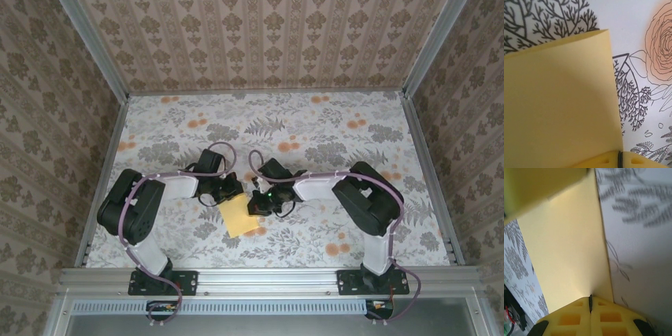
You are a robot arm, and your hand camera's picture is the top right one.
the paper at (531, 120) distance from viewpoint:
63 millimetres
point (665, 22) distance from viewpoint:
85 millimetres
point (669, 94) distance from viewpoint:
102 millimetres
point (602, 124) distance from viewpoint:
79 millimetres
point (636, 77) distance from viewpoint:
84 millimetres
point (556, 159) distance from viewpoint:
73 millimetres
